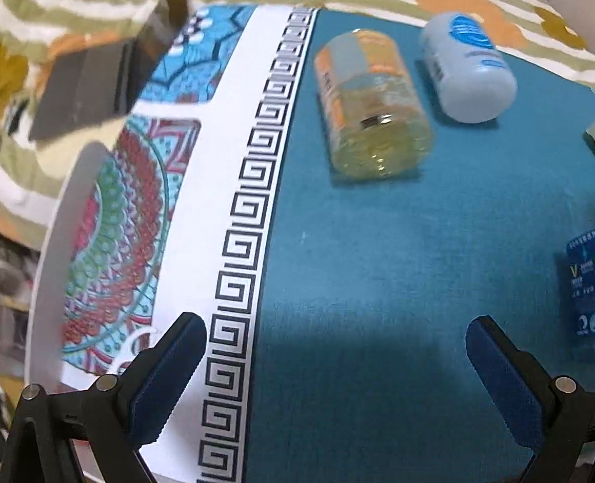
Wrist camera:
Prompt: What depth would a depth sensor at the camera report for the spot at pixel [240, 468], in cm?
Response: 14.0 cm.

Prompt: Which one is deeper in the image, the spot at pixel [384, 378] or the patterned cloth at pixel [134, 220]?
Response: The patterned cloth at pixel [134, 220].

